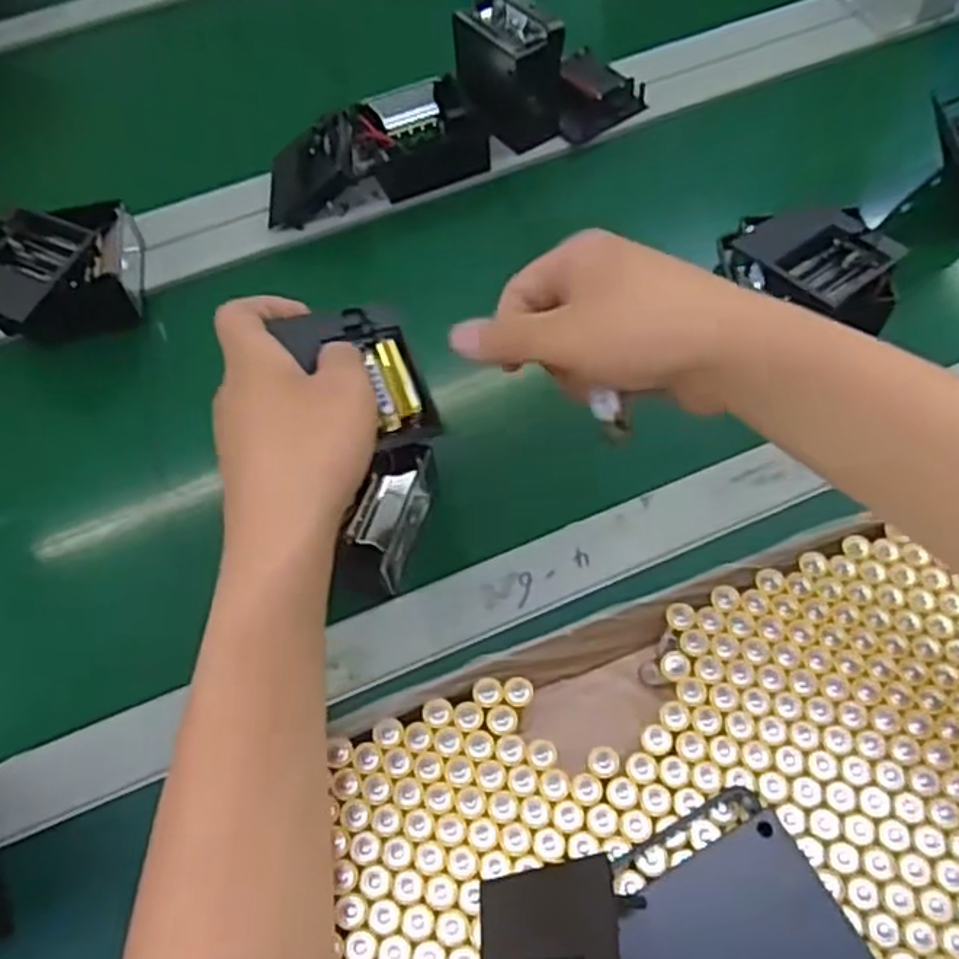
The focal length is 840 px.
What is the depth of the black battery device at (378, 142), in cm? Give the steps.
Edge pixels: (269, 192), (483, 121)
Real size: about 17.2 cm
Apparent size = sqrt((483 - 269)^2 + (192 - 121)^2) = 225 px
Depth = focal length * real size / apparent size = 840 * 17.2 / 225 = 64.2 cm
